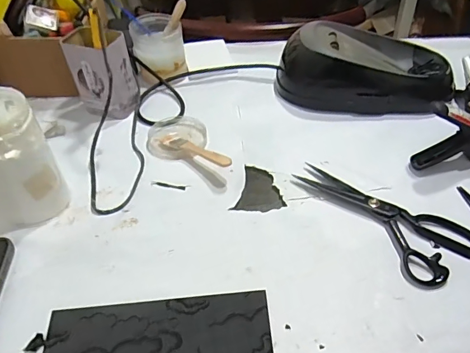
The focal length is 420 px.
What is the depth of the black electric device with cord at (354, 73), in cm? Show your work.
Endpoints: (281, 56), (452, 96)
True span ≈ 30.3 cm
Apparent span = √((452 - 281)² + (96 - 56)²) = 176 px
Depth = focal length · true span / apparent span = 420 · 30.3 / 176 = 72.3 cm
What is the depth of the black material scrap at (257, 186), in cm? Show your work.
Endpoints: (234, 205), (286, 205)
True span ≈ 7.2 cm
Apparent span = 286 - 234 = 52 px
Depth = focal length · true span / apparent span = 420 · 7.2 / 52 = 58.2 cm
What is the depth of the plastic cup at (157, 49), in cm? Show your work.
Endpoints: (164, 13), (164, 78)
True span ≈ 11.3 cm
Apparent span = 78 - 13 = 65 px
Depth = focal length · true span / apparent span = 420 · 11.3 / 65 = 73.0 cm
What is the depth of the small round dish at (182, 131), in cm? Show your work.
Endpoints: (147, 137), (207, 137)
True span ≈ 9.2 cm
Apparent span = 207 - 147 = 60 px
Depth = focal length · true span / apparent span = 420 · 9.2 / 60 = 64.4 cm
